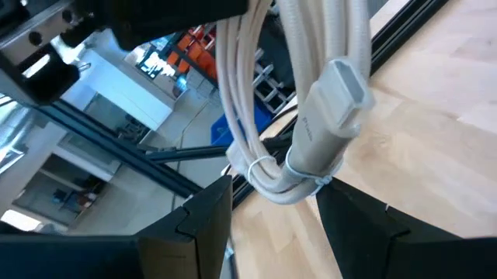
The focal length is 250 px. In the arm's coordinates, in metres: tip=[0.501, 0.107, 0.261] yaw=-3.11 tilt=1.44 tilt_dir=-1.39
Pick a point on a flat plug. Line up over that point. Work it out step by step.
Flat plug: pixel (342, 89)
Going straight down, the gripper lands at: (284, 191)
Gap right in the picture ≈ 0.047 m
Gap up in the picture ≈ -0.016 m (measured parallel to the ground, though from here the point appears above the landing spot)
Picture right, in the arm's axes = (cos(yaw), sin(yaw)) = (cos(-3.11), sin(-3.11)) = (-1.000, -0.032)
Picture up, in the arm's axes = (-sin(yaw), cos(yaw)) = (0.032, -1.000)
Move = gap right × picture right + gap up × picture up = 0.047 × (-1.000, -0.032) + (-0.016) × (0.032, -1.000) = (-0.048, 0.014) m
New position = tip + move = (0.501, 0.107) + (-0.048, 0.014) = (0.453, 0.121) m
Distance to move = √((-0.048)² + 0.014²) = 0.050 m
Lined up already (within 0.02 m)? 0.050 ≥ 0.02, so no
